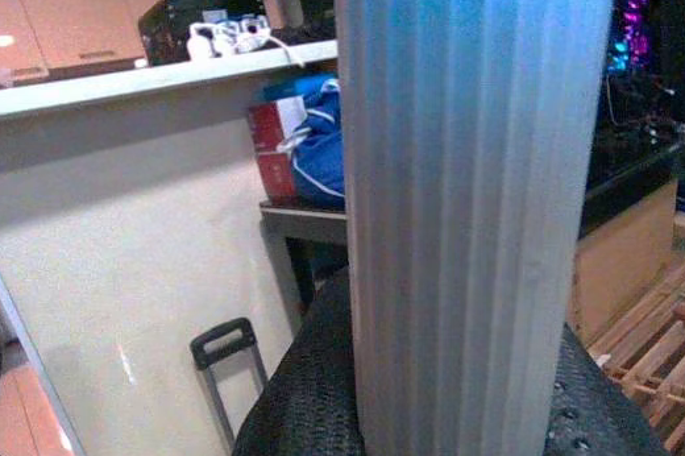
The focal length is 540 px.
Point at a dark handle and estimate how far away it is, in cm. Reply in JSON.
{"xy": [204, 360], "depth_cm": 117.2}
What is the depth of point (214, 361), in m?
1.186
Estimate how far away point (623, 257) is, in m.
0.972
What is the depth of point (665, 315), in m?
0.858
